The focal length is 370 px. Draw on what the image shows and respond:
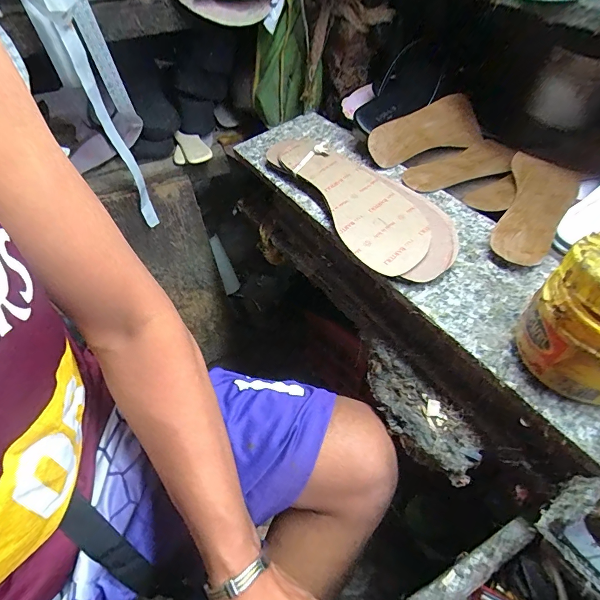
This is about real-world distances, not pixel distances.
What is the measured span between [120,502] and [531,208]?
0.55 metres

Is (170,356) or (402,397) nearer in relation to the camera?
(170,356)

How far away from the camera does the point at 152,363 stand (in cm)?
31.5

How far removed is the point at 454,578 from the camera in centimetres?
31.1

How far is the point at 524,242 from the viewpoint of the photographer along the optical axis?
379 millimetres

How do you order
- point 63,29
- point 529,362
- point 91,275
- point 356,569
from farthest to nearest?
point 356,569 > point 63,29 > point 529,362 > point 91,275

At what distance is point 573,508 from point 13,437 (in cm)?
39.4

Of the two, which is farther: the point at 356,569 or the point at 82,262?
the point at 356,569

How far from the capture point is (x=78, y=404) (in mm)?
358

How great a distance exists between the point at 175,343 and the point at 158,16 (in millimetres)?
516

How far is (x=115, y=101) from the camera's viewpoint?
59.2 centimetres

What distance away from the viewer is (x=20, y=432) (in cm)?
26.3

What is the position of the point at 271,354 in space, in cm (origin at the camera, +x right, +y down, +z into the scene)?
(-9.0, 17.5, 119.2)

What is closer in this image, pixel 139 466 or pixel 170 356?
pixel 170 356

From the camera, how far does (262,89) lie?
0.64 metres

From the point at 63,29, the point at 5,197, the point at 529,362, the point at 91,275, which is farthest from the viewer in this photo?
the point at 63,29

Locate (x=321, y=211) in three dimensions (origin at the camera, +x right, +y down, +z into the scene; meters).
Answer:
(0.026, -0.109, 0.455)

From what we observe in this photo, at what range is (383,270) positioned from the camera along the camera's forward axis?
37.6 cm

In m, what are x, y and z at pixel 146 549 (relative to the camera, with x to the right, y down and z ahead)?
(-0.166, 0.269, 0.401)

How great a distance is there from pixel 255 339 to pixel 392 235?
866 mm

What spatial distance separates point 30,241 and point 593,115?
64.2cm

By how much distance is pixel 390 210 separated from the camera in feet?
1.36

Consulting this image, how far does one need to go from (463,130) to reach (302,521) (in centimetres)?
56.2
